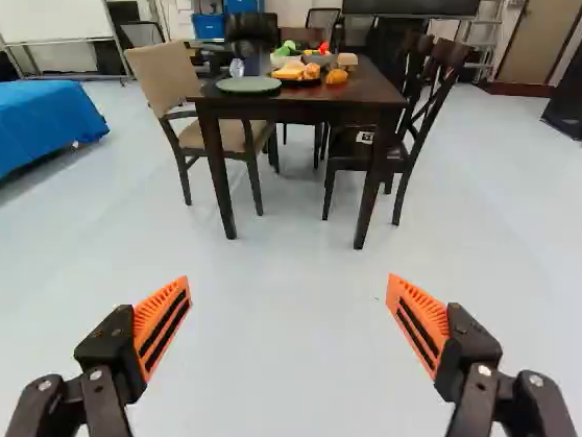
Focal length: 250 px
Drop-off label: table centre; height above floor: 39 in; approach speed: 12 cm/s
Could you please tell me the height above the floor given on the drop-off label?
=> 39 in
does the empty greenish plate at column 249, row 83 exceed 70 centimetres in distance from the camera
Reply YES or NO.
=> YES
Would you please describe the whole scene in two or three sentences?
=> A dark table with a plate and several colourful food-like items stands on a pale floor, with chairs around it. A blue-covered piece of furniture is on the left, and a whiteboard and other equipment are in the background. Two orange gripper fingers reach in from the bottom of the view.
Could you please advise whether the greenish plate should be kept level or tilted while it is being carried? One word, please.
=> Level
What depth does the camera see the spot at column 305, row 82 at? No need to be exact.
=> Around 102 centimetres.
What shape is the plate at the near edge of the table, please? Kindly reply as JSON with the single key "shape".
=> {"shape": "round"}
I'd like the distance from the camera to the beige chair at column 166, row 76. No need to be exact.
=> I'd estimate 118 centimetres.
